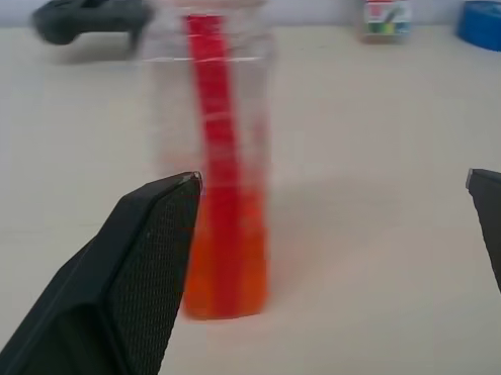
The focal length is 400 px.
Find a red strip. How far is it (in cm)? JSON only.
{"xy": [213, 75], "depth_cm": 13.6}
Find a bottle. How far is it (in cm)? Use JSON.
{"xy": [207, 40], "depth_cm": 13.2}
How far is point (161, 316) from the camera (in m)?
0.07
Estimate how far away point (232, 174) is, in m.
0.15
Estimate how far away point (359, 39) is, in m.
0.55
